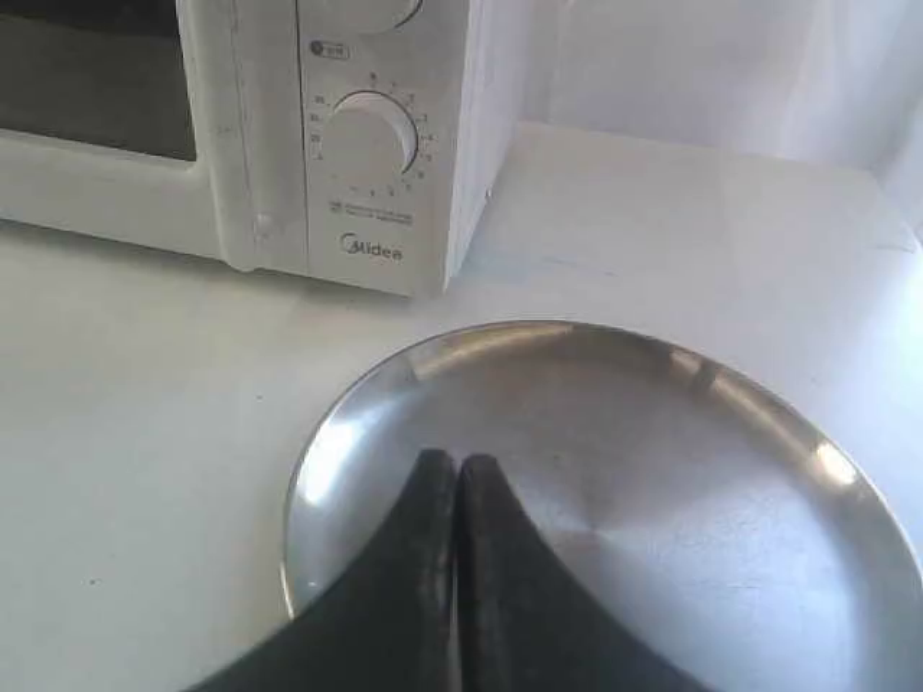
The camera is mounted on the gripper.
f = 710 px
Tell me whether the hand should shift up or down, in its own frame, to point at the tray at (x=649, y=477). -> Down
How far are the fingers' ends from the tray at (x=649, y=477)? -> Around 23.7 centimeters
